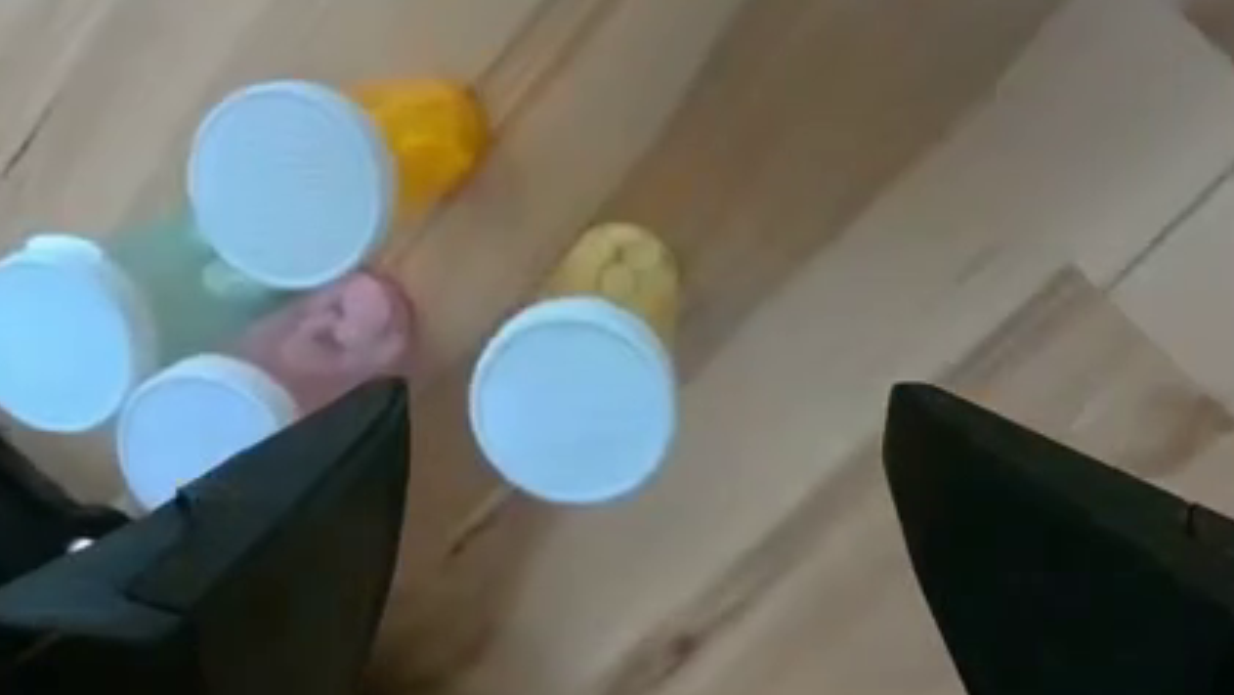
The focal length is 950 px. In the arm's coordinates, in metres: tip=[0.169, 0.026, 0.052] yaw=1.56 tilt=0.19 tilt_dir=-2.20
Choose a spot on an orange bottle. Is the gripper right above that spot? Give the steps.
Orange bottle: at (297, 180)
Where the gripper would land: (675, 389)
Gap right in the image ≈ -0.049 m
Gap up in the image ≈ 0.026 m
Image right, in the arm's axes = (cos(yaw), sin(yaw)) = (cos(1.56), sin(1.56)) = (0.011, 1.000)
Image up, in the arm's axes = (-sin(yaw), cos(yaw)) = (-1.000, 0.011)
Move = gap right × image right + gap up × image up = -0.049 × (0.011, 1.000) + 0.026 × (-1.000, 0.011) = (-0.027, -0.049) m
New position = tip + move = (0.169, 0.026) + (-0.027, -0.049) = (0.142, -0.023) m
Distance to move = √((-0.027)² + (-0.049)²) = 0.056 m
Lined up (within 0.02 m)? 0.056 ≥ 0.02, so no
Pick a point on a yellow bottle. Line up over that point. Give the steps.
Yellow bottle: at (575, 394)
Where the gripper would land: (675, 389)
Gap right in the image ≈ -0.013 m
Gap up in the image ≈ -0.001 m
Image right, in the arm's axes = (cos(yaw), sin(yaw)) = (cos(1.56), sin(1.56)) = (0.011, 1.000)
Image up, in the arm's axes = (-sin(yaw), cos(yaw)) = (-1.000, 0.011)
Move = gap right × image right + gap up × image up = -0.013 × (0.011, 1.000) + (-0.001) × (-1.000, 0.011) = (0.001, -0.013) m
New position = tip + move = (0.169, 0.026) + (0.001, -0.013) = (0.170, 0.013) m
Distance to move = √(0.001² + (-0.013)²) = 0.013 m
Lined up already (within 0.02 m)? 0.013 < 0.02, so yes
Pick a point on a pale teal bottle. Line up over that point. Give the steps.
Pale teal bottle: at (57, 332)
Where the gripper would land: (675, 389)
Gap right in the image ≈ -0.086 m
Gap up in the image ≈ 0.004 m
Image right, in the arm's axes = (cos(yaw), sin(yaw)) = (cos(1.56), sin(1.56)) = (0.011, 1.000)
Image up, in the arm's axes = (-sin(yaw), cos(yaw)) = (-1.000, 0.011)
Move = gap right × image right + gap up × image up = -0.086 × (0.011, 1.000) + 0.004 × (-1.000, 0.011) = (-0.005, -0.086) m
New position = tip + move = (0.169, 0.026) + (-0.005, -0.086) = (0.164, -0.060) m
Distance to move = √((-0.005)² + (-0.086)²) = 0.086 m
Lined up already (within 0.02 m)? 0.086 ≥ 0.02, so no
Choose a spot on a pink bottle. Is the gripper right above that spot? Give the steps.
Pink bottle: at (209, 423)
Where the gripper would land: (675, 389)
Gap right in the image ≈ -0.065 m
Gap up in the image ≈ -0.009 m
Image right, in the arm's axes = (cos(yaw), sin(yaw)) = (cos(1.56), sin(1.56)) = (0.011, 1.000)
Image up, in the arm's axes = (-sin(yaw), cos(yaw)) = (-1.000, 0.011)
Move = gap right × image right + gap up × image up = -0.065 × (0.011, 1.000) + (-0.009) × (-1.000, 0.011) = (0.008, -0.065) m
New position = tip + move = (0.169, 0.026) + (0.008, -0.065) = (0.177, -0.039) m
Distance to move = √(0.008² + (-0.065)²) = 0.065 m
Lined up (within 0.02 m)? 0.065 ≥ 0.02, so no
